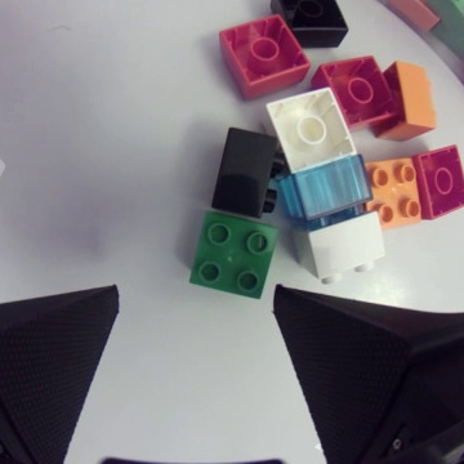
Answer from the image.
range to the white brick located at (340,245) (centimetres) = 10
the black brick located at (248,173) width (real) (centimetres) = 2
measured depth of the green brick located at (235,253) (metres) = 0.12
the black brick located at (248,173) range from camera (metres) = 0.11
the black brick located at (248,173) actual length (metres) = 0.03
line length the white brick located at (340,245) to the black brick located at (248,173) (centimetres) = 5
